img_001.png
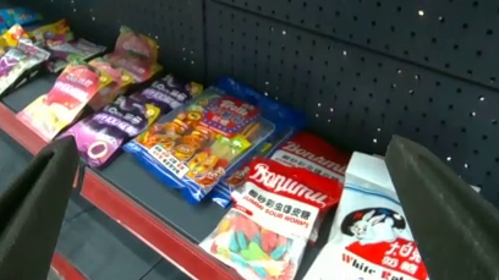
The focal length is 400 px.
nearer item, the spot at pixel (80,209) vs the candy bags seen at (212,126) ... the candy bags seen at (212,126)
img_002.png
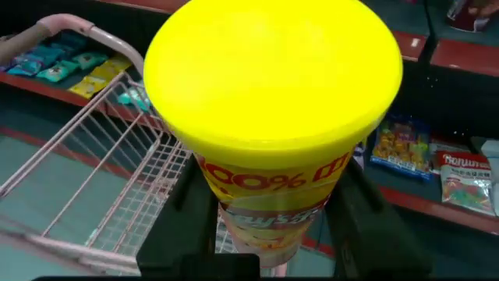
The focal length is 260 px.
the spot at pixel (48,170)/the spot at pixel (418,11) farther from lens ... the spot at pixel (48,170)
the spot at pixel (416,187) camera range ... 69.3cm
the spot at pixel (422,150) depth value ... 74.1cm
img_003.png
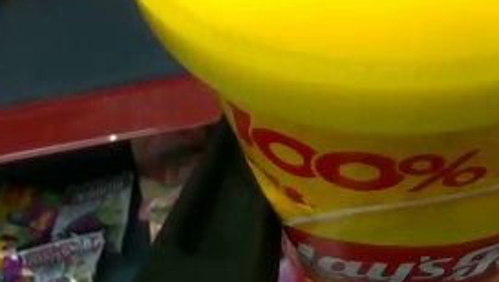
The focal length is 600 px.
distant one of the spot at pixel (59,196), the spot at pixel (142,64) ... the spot at pixel (59,196)
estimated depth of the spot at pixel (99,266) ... 83.8cm
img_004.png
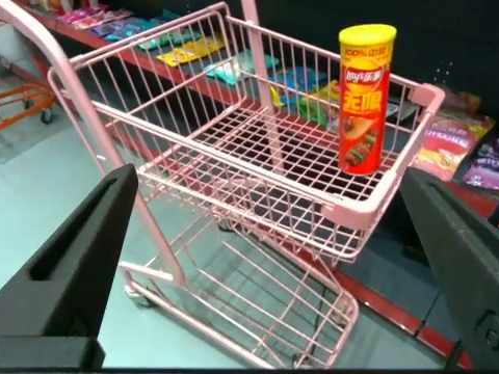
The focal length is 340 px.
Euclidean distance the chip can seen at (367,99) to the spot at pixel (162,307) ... 77.2cm
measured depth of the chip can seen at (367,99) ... 45.0cm
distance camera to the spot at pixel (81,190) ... 140.1cm
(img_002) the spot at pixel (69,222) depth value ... 106.0cm
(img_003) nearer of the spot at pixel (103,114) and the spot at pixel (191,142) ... the spot at pixel (103,114)
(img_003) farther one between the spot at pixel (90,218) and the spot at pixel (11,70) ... the spot at pixel (90,218)
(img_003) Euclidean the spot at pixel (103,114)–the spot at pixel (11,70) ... 8.9cm
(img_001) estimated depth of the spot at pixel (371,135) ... 63.5cm
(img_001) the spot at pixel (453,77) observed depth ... 52.9cm
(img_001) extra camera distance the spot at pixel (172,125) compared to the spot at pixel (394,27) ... 10.2cm
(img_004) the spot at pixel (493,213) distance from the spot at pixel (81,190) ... 138.9cm
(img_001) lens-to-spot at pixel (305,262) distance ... 49.1cm
